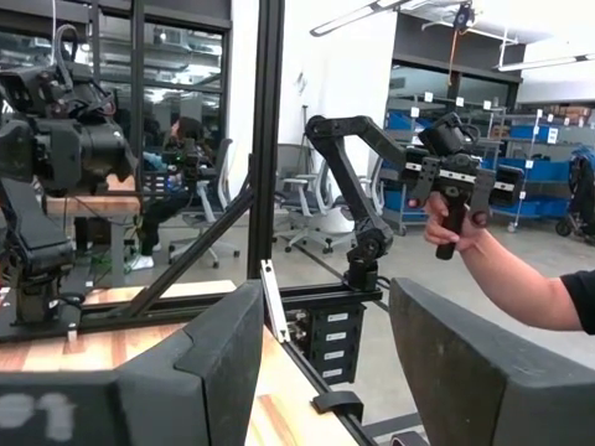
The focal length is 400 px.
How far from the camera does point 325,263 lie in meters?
3.63

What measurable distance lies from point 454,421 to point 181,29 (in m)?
4.80

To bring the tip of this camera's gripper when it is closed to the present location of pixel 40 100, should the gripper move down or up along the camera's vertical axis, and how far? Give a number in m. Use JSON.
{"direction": "up", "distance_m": 0.149}

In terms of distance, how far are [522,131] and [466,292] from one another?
305.8cm

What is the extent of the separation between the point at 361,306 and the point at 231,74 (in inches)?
150.75

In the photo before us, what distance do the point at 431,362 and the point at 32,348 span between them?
2.181 ft

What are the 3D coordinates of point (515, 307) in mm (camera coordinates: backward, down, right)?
(-631, 134, 343)

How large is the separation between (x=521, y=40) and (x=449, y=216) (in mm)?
5755

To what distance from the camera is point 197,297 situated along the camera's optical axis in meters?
0.76

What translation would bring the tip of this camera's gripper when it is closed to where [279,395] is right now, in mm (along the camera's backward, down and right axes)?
(-410, 205, -33)

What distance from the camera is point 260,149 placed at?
2.248 ft

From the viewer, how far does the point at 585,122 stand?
5017 millimetres

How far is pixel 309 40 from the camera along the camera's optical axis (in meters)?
4.07

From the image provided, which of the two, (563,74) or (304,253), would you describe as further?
(563,74)

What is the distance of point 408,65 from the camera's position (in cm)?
500.4

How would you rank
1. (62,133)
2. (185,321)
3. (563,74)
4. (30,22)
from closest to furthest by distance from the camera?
(62,133)
(185,321)
(30,22)
(563,74)

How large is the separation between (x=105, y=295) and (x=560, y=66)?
5.97m

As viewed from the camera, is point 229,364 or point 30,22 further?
point 30,22

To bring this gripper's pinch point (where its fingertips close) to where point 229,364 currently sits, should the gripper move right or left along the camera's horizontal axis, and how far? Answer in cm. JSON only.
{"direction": "left", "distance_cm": 2.1}

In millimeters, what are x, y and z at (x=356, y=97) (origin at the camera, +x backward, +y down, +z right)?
(-4241, -1325, 620)

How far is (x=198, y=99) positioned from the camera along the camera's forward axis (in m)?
4.26

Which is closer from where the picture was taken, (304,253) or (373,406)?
(373,406)

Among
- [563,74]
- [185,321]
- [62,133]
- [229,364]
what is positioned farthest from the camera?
[563,74]

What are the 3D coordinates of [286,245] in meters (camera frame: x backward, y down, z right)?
(-3.897, 0.222, -0.103)

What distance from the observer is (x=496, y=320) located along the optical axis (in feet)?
9.26

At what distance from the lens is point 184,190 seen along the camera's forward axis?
2128 millimetres

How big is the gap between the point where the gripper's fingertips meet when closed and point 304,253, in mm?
3767
